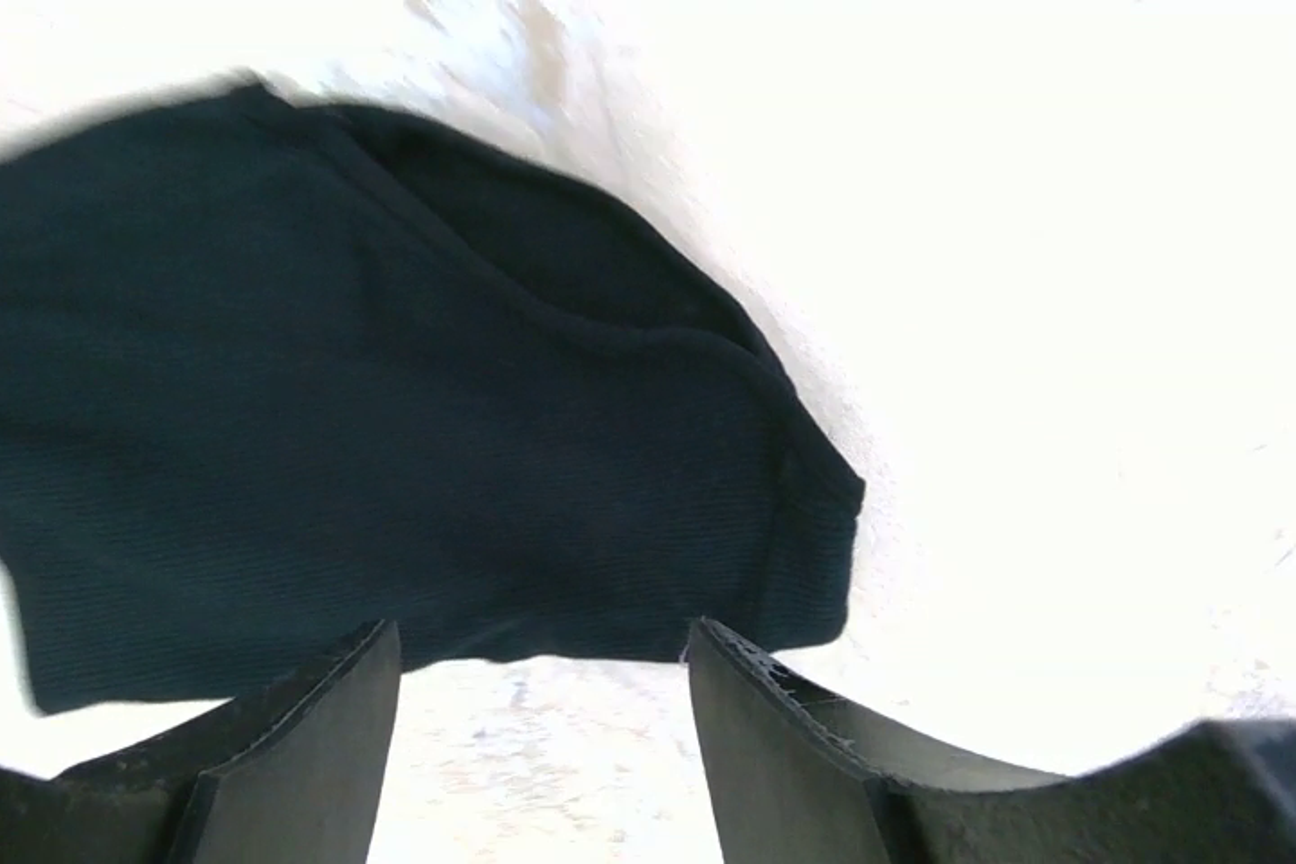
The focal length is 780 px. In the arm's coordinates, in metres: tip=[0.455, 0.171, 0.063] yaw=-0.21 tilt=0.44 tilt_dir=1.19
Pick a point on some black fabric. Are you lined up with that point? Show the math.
Black fabric: pixel (319, 377)
Spot straight below the gripper: (524, 521)
Offset right in the image ~ -0.048 m
Offset up in the image ~ 0.038 m
Image right, in the arm's axes = (cos(yaw), sin(yaw)) = (cos(-0.21), sin(-0.21)) = (0.978, -0.208)
Image up, in the arm's axes = (-sin(yaw), cos(yaw)) = (0.208, 0.978)
Move = offset right * image right + offset up * image up = -0.048 * (0.978, -0.208) + 0.038 * (0.208, 0.978) = (-0.039, 0.047) m
Goal = tip + move = (0.455, 0.171) + (-0.039, 0.047) = (0.416, 0.218) m
Distance to move = sqrt((-0.039)**2 + 0.047**2) = 0.061 m
Lined up (within 0.02 m)? 0.061 >= 0.02, so no
